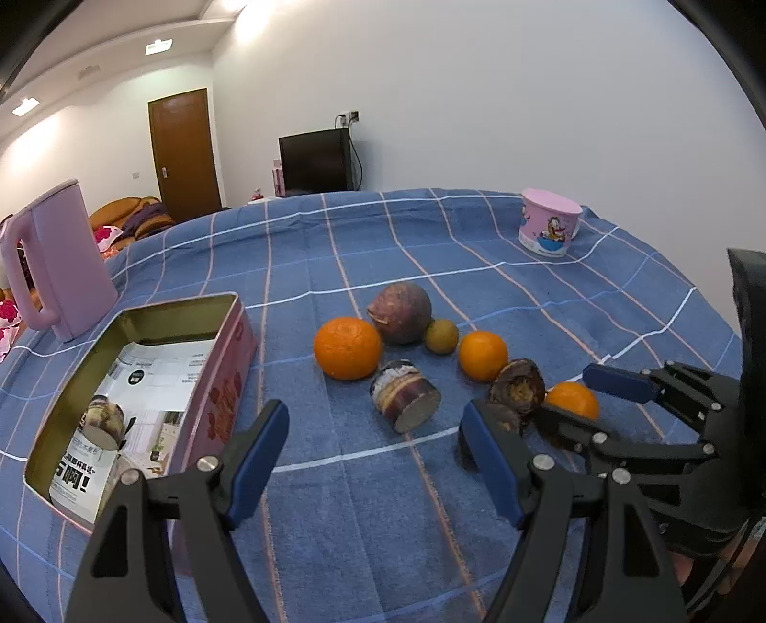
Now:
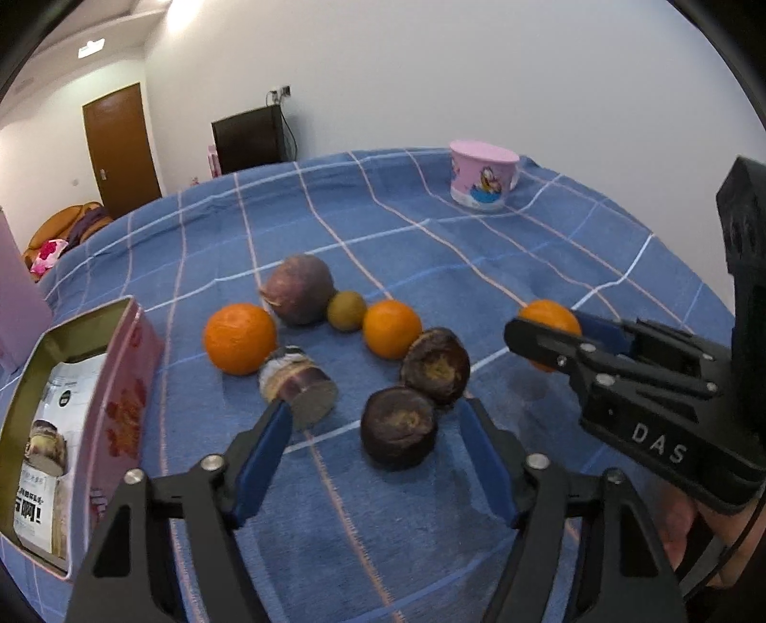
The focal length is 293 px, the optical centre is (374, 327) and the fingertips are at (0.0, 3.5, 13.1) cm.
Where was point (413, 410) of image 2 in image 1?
[506, 421]
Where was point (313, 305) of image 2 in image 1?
[416, 328]
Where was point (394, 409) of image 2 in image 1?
[491, 419]
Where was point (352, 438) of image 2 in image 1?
[447, 442]
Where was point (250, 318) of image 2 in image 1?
[362, 332]
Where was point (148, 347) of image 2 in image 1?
[246, 343]
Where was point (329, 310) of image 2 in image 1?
[427, 334]
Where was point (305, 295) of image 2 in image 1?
[412, 318]
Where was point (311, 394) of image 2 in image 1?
[421, 401]
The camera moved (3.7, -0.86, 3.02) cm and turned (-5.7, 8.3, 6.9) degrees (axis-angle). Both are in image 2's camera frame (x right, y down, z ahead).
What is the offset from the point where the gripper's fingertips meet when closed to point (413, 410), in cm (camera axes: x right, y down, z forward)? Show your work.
In image 1: (506, 421)
Lens distortion: too large to triangulate
Depth by eye: about 12.5 cm
Right of the camera = (x - centre x) * depth / focal length = (413 - 374) * 12.5 / 293 = 1.7 cm
Down from the camera = (y - centre y) * depth / focal length = (410 - 327) * 12.5 / 293 = 3.5 cm
From the fingertips = (right, down, depth) - fingertips = (1.7, 3.5, 12.5) - (0.0, 3.5, 13.1) = (1.7, 0.0, -0.6) cm
Between the fingers? yes
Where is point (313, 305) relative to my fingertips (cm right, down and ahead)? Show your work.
In image 1: (416, 328)
Lens distortion: small
With the camera's turn undone = (416, 328) rotated by (5.7, -8.3, -6.9) degrees = (372, 296)
Parallax in x = 372 - 313 = 59 px
Pixels from centre = 372 - 374 = -2 px
Depth = (focal length * move right - pixels from centre * move ahead) / parallax = (293 * 3.7 - (-2) * 3.02) / 59 = (1084.1 - (-6.04)) / 59 = 1090.14 / 59 = 18.5 cm
Right of the camera = (x - centre x) * depth / focal length = (313 - 374) * 18.5 / 293 = -3.9 cm
Down from the camera = (y - centre y) * depth / focal length = (305 - 327) * 18.5 / 293 = -1.4 cm
From the fingertips = (right, down, depth) - fingertips = (-3.9, -1.4, 18.5) - (0.0, 3.5, 13.1) = (-3.9, -4.9, 5.4) cm
Between the fingers? no
